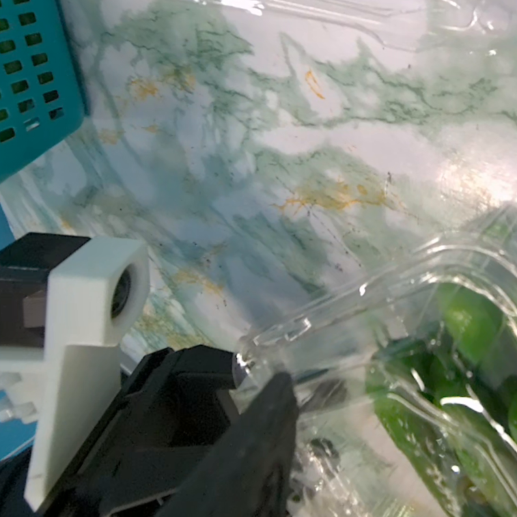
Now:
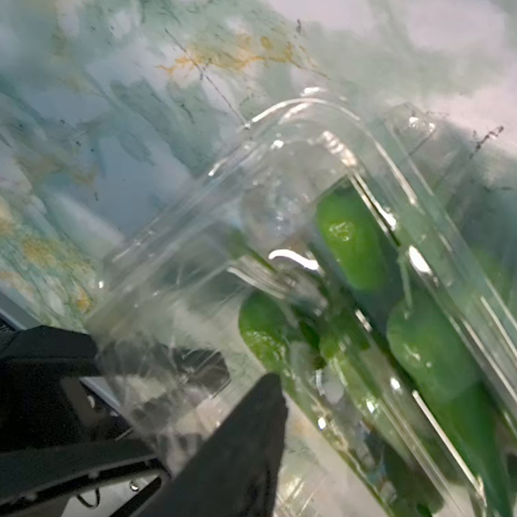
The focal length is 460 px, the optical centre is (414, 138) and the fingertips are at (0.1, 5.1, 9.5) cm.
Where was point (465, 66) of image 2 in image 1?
out of view
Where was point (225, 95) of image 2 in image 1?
[329, 229]
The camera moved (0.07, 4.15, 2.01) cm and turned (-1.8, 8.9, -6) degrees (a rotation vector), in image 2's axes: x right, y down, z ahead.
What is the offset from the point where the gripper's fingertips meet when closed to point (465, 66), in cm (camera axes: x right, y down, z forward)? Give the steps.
In image 1: out of view, so can't triangulate
Depth by eye ≈ 13.6 cm
Right of the camera = (x - centre x) · depth / focal length = (465 - 414) · 13.6 / 460 = 1.5 cm
Down from the camera = (y - centre y) · depth / focal length = (66 - 138) · 13.6 / 460 = -2.1 cm
Offset = (right, down, depth) - fingertips = (1.5, -2.1, 13.6) - (0.1, 5.1, 9.5) = (1.4, -7.2, 4.1) cm
If I closed now, would that point be between the fingertips? no
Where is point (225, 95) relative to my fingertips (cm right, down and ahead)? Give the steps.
In image 1: (329, 229)
Lens distortion: small, but non-square pixels can throw off triangulation
Depth by eye ≈ 17.7 cm
Right of the camera = (x - centre x) · depth / focal length = (225 - 414) · 17.7 / 460 = -7.3 cm
Down from the camera = (y - centre y) · depth / focal length = (95 - 138) · 17.7 / 460 = -1.7 cm
Offset = (right, down, depth) - fingertips = (-7.3, -1.7, 17.7) - (0.1, 5.1, 9.5) = (-7.4, -6.8, 8.2) cm
If I closed now, would that point be between the fingertips? no
